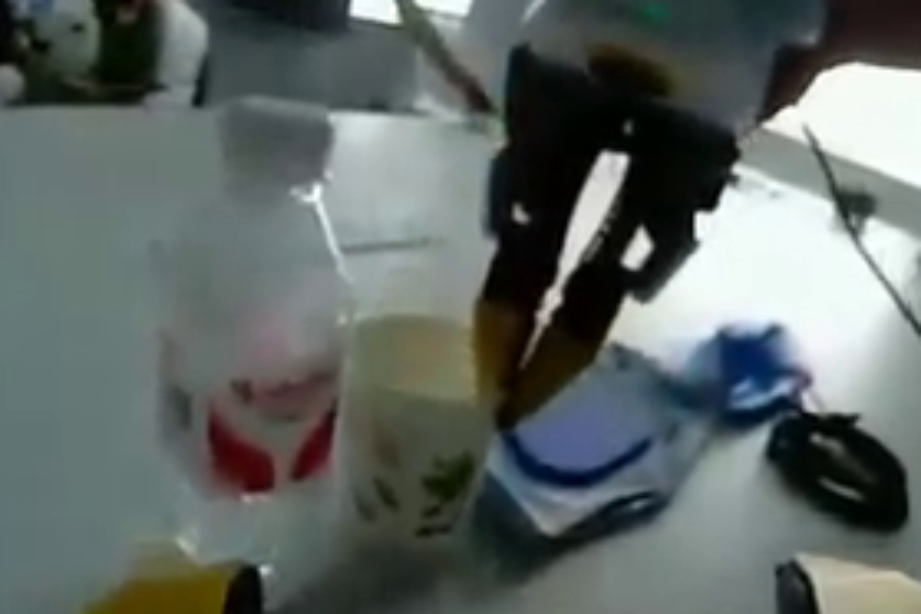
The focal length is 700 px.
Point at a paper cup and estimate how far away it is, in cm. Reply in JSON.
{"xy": [414, 430], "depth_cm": 23.6}
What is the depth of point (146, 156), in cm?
71.5
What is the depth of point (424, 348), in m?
0.254
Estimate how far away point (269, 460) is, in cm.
20.0
